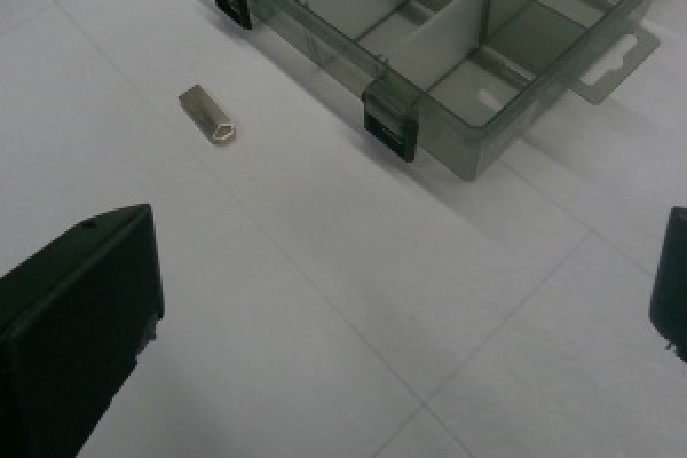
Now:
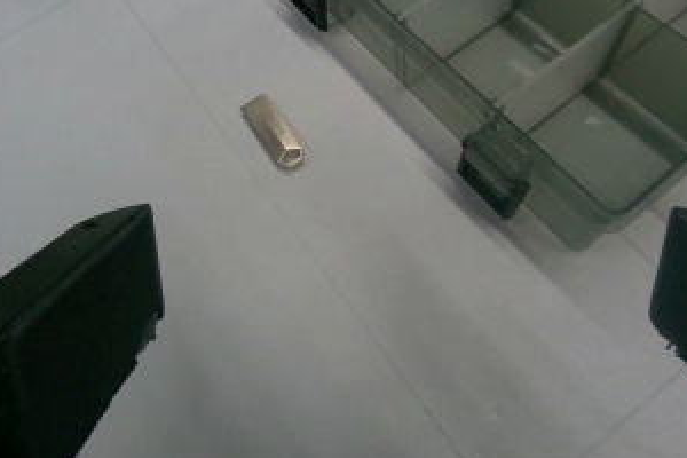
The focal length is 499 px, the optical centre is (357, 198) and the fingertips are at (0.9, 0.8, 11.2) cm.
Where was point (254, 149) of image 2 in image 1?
[192, 131]
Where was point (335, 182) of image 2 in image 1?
[263, 149]
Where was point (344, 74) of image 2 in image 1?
[268, 63]
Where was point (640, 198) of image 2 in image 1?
[496, 115]
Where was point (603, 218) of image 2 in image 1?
[472, 137]
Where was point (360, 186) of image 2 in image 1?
[285, 150]
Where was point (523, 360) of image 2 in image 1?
[430, 274]
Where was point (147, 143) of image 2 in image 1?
[98, 136]
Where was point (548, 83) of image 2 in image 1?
[427, 41]
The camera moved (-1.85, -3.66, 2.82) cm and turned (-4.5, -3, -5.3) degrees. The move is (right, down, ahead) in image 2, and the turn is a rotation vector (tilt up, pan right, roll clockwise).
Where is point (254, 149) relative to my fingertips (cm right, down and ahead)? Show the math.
Match in image 1: (192, 131)
Lens distortion: small
Corrected for the turn = (192, 131) rotated by (4.5, 3, 5.3) degrees = (227, 78)
Disparity in y = 78 − 149 = -71 px
Pixels from centre = 78 − 198 = -120 px
Depth = (focal length × move down − pixels from centre × move ahead) ÷ disparity = (499 × (-3.66) − (-120) × 2.82) ÷ (-71) = (-1826.34 − (-338.4)) ÷ (-71) = -1487.94 ÷ (-71) = 21.0 cm
Right of the camera = (x − centre x) × depth ÷ focal length = (254 − 357) × 21.0 ÷ 499 = -4.3 cm
Down from the camera = (y − centre y) × depth ÷ focal length = (149 − 198) × 21.0 ÷ 499 = -2.1 cm
From the fingertips = (right, down, depth) − fingertips = (-4.3, -2.1, 21.0) − (0.9, 0.8, 11.2) = (-5.2, -2.9, 9.8) cm
Would closing now pinch that exact spot? no
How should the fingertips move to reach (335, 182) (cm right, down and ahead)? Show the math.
Match in image 1: (263, 149)
Lens distortion: small
Corrected for the turn = (263, 149) rotated by (4.5, 3, 5.3) degrees = (296, 102)
Disparity in y = 102 − 182 = -80 px
Pixels from centre = 102 − 198 = -96 px
Depth = (focal length × move down − pixels from centre × move ahead) ÷ disparity = (499 × (-3.66) − (-96) × 2.82) ÷ (-80) = (-1826.34 − (-270.72)) ÷ (-80) = -1555.62 ÷ (-80) = 19.4 cm
Right of the camera = (x − centre x) × depth ÷ focal length = (335 − 357) × 19.4 ÷ 499 = -0.9 cm
Down from the camera = (y − centre y) × depth ÷ focal length = (182 − 198) × 19.4 ÷ 499 = -0.6 cm
From the fingertips = (right, down, depth) − fingertips = (-0.9, -0.6, 19.4) − (0.9, 0.8, 11.2) = (-1.8, -1.4, 8.2) cm
Would closing now pinch that exact spot? no
